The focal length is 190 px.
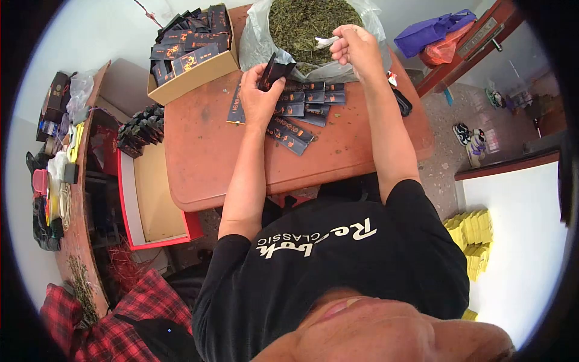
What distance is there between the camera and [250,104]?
33.0 cm

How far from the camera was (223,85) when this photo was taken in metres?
0.44

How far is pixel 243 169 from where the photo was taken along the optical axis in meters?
0.36

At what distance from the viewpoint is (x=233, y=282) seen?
0.21 meters

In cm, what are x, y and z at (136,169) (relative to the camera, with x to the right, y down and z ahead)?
(-70.2, -4.8, 62.7)

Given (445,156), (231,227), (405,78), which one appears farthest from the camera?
(445,156)

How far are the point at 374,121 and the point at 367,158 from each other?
0.408ft

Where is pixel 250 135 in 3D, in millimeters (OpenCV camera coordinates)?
(-78, -85, 347)

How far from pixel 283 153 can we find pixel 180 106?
1.143 ft

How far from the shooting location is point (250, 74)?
315 millimetres

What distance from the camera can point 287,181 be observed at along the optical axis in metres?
0.42

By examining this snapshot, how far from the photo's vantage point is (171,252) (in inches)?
41.94

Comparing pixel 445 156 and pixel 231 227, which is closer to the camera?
pixel 231 227

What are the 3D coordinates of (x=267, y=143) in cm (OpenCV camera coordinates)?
(-5.2, -8.4, 42.3)

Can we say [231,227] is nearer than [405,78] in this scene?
Yes

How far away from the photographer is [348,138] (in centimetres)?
41.6

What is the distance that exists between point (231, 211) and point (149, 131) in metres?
0.52

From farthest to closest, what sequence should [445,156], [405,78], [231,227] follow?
[445,156]
[405,78]
[231,227]

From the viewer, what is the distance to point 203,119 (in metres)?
0.43

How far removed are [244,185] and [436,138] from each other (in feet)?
5.57

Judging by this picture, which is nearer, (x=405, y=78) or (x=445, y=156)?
(x=405, y=78)

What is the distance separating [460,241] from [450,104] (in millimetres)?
1425

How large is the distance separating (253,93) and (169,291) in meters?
0.71
